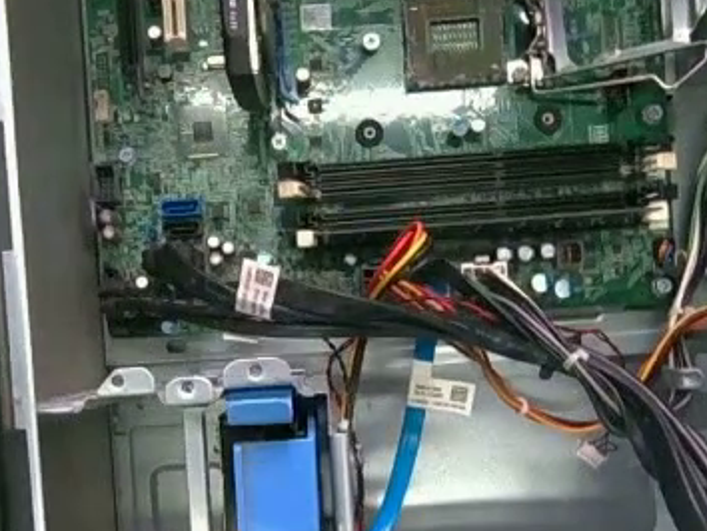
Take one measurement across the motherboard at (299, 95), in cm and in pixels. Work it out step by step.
Real span ≈ 24.1 cm
Edges: (90, 95), (664, 95)
Span in the image = 664 - 90 = 574 px
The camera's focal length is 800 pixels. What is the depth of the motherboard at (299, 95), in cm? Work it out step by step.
Depth = focal length · real span / span in the image = 800 · 24.1 / 574 = 33.6 cm
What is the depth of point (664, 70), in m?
0.321
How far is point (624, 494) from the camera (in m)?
0.352
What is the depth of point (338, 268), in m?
0.338
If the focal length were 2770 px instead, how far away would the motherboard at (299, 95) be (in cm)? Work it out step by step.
Depth = focal length · real span / span in the image = 2770 · 24.1 / 574 = 116.3 cm
